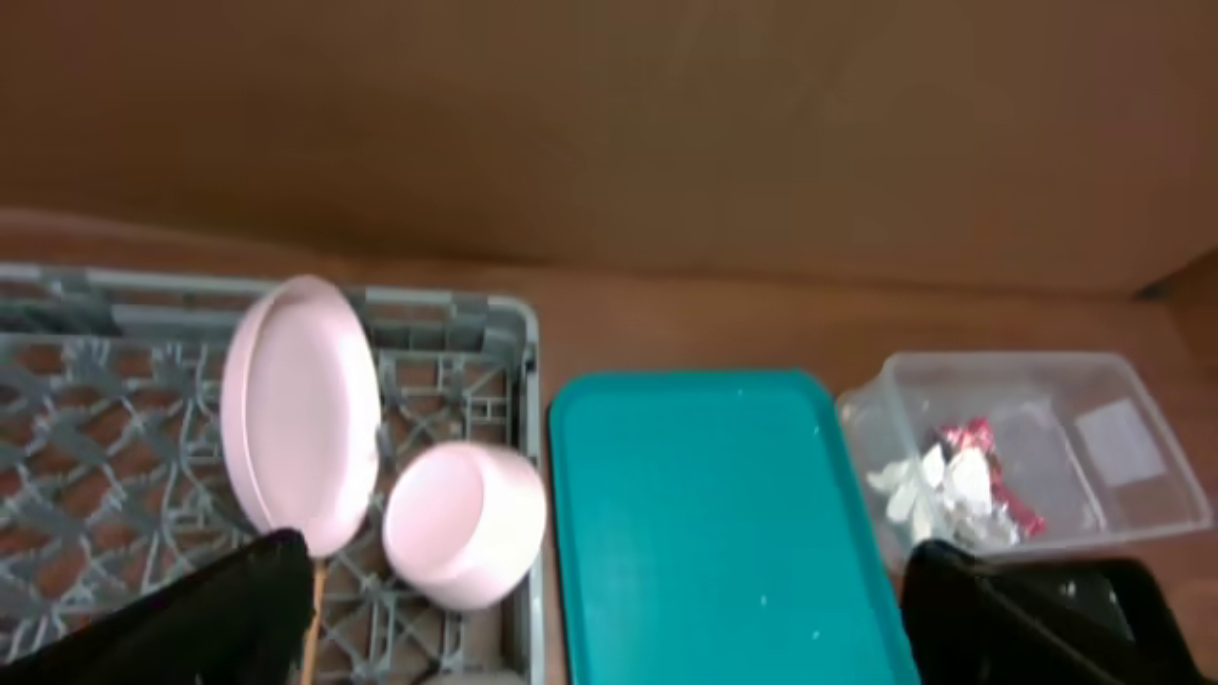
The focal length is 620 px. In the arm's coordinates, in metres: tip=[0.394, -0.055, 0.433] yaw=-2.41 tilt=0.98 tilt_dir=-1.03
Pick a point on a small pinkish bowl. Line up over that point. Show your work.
Small pinkish bowl: at (463, 531)
Where the gripper would land: (456, 651)
Offset right in the picture ≈ -0.009 m
Offset up in the picture ≈ 0.067 m
Picture right, in the arm's axes = (cos(yaw), sin(yaw)) = (cos(-2.41), sin(-2.41)) = (-0.744, -0.668)
Picture up, in the arm's axes = (-sin(yaw), cos(yaw)) = (0.668, -0.744)
Move = offset right × picture right + offset up × picture up = -0.009 × (-0.744, -0.668) + 0.067 × (0.668, -0.744) = (0.051, -0.044) m
New position = tip + move = (0.394, -0.055) + (0.051, -0.044) = (0.445, -0.099) m
Distance to move = √(0.051² + (-0.044)²) = 0.067 m
Lined up already (within 0.02 m)? 0.067 ≥ 0.02, so no
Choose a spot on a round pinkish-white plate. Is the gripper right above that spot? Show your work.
Round pinkish-white plate: at (297, 391)
Where the gripper would land: (456, 651)
Offset right in the picture ≈ -0.131 m
Offset up in the picture ≈ 0.157 m
Picture right, in the arm's axes = (cos(yaw), sin(yaw)) = (cos(-2.41), sin(-2.41)) = (-0.744, -0.668)
Picture up, in the arm's axes = (-sin(yaw), cos(yaw)) = (0.668, -0.744)
Move = offset right × picture right + offset up × picture up = -0.131 × (-0.744, -0.668) + 0.157 × (0.668, -0.744) = (0.202, -0.029) m
New position = tip + move = (0.394, -0.055) + (0.202, -0.029) = (0.596, -0.084) m
Distance to move = √(0.202² + (-0.029)²) = 0.204 m
Lined up (within 0.02 m)? 0.204 ≥ 0.02, so no
